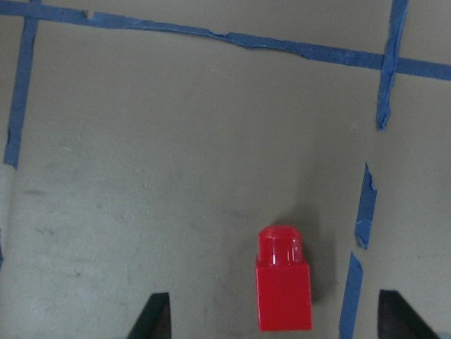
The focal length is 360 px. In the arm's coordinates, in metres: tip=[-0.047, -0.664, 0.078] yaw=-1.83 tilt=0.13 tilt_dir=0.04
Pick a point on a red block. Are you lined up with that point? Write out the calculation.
Red block: at (283, 288)
Where the gripper would land: (270, 274)
Gap right in the image: about 0.007 m
Gap up in the image: about -0.008 m
Image right, in the arm's axes = (cos(yaw), sin(yaw)) = (cos(-1.83), sin(-1.83)) = (-0.256, -0.967)
Image up, in the arm's axes = (-sin(yaw), cos(yaw)) = (0.967, -0.256)
Move = gap right * image right + gap up * image up = 0.007 * (-0.256, -0.967) + (-0.008) * (0.967, -0.256) = (-0.010, -0.005) m
Target = tip + move = (-0.047, -0.664) + (-0.010, -0.005) = (-0.057, -0.669) m
Length of the move = sqrt((-0.010)^2 + (-0.005)^2) = 0.011 m
Lined up (within 0.02 m)? 0.011 < 0.02, so yes
